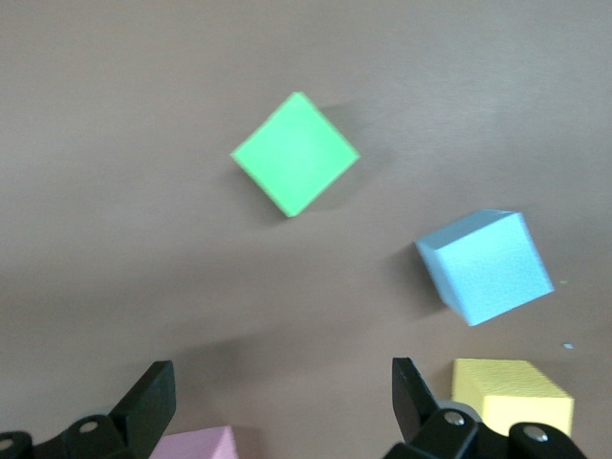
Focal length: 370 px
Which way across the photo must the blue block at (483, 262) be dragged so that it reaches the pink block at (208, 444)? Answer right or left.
left
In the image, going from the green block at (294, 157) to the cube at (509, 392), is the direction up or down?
down
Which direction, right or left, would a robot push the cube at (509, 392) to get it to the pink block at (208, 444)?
left
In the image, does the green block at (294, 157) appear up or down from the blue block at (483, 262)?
up
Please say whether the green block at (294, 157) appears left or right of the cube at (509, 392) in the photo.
left
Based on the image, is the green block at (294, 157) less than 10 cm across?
yes
